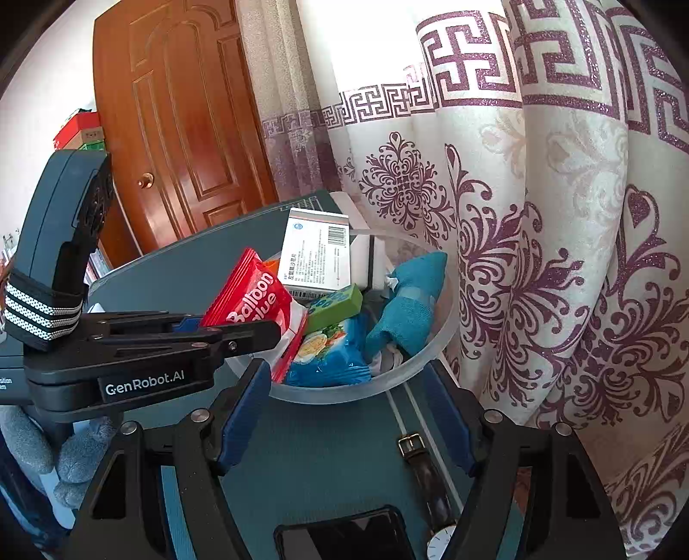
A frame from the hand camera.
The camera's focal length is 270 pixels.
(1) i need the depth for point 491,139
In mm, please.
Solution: approximately 88 millimetres
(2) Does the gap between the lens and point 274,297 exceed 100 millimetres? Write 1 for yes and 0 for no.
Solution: 1
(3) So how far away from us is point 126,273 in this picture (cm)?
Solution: approximately 50.5 centimetres
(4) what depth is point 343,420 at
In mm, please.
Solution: approximately 174 millimetres
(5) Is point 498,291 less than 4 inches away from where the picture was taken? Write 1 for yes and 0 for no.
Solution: 0
